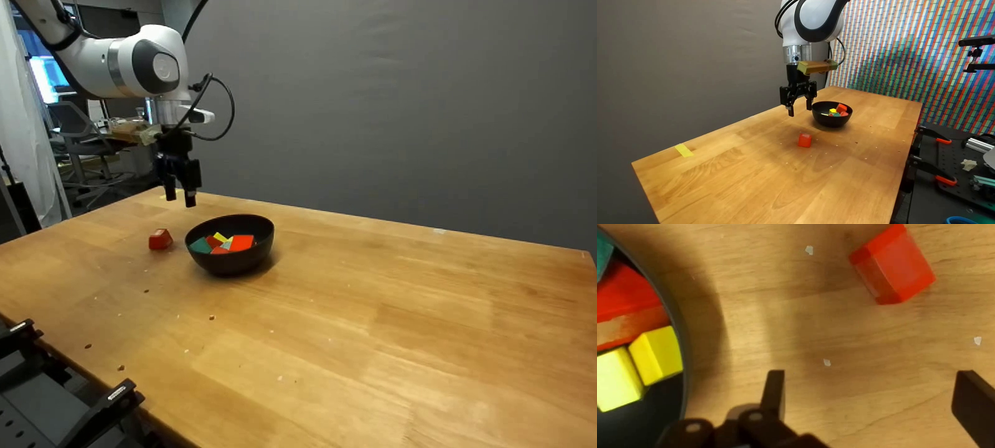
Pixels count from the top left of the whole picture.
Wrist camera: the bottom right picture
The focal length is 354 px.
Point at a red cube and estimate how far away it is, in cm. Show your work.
Position in the image: (893, 265)
Edge pixels: (873, 238), (912, 297)
Apparent size = √((912 − 873)² + (297 − 238)²) = 71 px
Actual size ≈ 4.0 cm
Distance = focal length × actual size / apparent size = 354 × 4.0 / 71 = 19.9 cm
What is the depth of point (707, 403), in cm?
25.6
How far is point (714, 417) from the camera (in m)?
0.259
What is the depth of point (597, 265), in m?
0.180
